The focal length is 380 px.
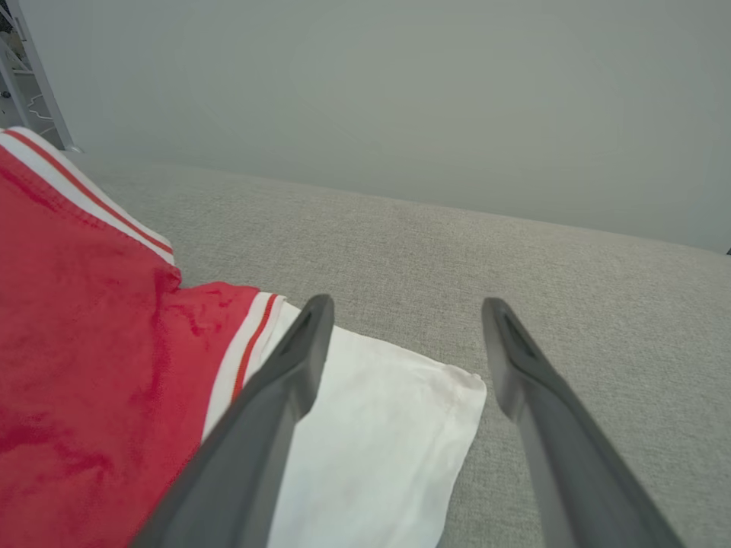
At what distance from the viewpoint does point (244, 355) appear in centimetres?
18.8

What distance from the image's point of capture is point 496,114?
0.453m

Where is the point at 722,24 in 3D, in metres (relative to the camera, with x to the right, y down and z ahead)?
(0.369, -0.260, 0.342)

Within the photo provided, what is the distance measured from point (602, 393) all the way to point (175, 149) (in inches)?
26.01

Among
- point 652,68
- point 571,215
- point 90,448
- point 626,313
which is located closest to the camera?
point 90,448

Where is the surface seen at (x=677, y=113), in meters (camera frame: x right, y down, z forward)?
(0.364, -0.188, 0.400)

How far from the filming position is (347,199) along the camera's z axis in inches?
13.54

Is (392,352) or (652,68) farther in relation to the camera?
(652,68)

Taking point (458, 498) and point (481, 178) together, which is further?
point (481, 178)

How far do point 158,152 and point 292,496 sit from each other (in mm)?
642

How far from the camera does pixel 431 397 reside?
0.178m

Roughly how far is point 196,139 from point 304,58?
228 mm

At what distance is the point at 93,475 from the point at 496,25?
1.633ft

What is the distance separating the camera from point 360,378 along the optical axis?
185 mm

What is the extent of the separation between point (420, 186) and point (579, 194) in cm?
21.6

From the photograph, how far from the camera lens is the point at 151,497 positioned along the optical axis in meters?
0.136

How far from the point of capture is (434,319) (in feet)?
0.727

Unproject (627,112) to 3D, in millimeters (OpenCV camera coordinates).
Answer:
(310, -192, 414)

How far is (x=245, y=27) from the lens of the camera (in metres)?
0.475

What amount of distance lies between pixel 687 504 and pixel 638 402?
5.0 centimetres

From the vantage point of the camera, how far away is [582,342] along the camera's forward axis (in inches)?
8.45

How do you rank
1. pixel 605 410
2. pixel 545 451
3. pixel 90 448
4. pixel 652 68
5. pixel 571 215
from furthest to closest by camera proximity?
pixel 571 215 → pixel 652 68 → pixel 605 410 → pixel 90 448 → pixel 545 451

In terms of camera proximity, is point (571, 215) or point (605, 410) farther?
point (571, 215)
